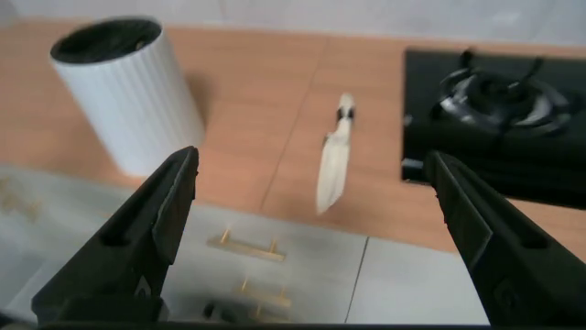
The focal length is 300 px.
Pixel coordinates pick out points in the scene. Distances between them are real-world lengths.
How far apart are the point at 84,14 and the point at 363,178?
3.516 feet

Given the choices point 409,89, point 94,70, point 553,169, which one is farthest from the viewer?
point 409,89

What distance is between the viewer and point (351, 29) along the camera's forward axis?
0.814 metres

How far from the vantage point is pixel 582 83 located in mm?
584

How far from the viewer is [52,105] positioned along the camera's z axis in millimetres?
641

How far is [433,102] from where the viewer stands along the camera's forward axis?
0.571 m

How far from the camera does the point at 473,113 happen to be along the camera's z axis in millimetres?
542

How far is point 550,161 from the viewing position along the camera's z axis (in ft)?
1.530

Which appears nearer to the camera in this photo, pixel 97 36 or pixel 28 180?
pixel 97 36

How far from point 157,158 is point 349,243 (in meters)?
0.337

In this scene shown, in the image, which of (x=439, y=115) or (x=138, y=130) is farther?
(x=439, y=115)

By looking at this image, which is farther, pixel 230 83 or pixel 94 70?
pixel 230 83

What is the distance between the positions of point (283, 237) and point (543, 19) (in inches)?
30.75

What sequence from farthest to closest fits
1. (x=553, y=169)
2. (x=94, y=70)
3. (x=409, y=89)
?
1. (x=409, y=89)
2. (x=553, y=169)
3. (x=94, y=70)

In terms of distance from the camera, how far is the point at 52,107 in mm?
639

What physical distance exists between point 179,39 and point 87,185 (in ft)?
1.502

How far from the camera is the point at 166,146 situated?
46.3 cm

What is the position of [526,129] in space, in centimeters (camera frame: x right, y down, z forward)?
(40.7, -5.8, 51.3)

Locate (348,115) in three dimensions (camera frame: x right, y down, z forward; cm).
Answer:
(10.3, -8.7, 53.8)

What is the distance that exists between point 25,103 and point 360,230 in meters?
0.759

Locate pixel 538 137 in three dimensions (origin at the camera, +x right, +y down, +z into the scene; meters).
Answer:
(0.419, -0.045, 0.501)

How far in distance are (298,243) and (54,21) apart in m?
1.040

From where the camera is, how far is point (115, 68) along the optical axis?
1.178ft
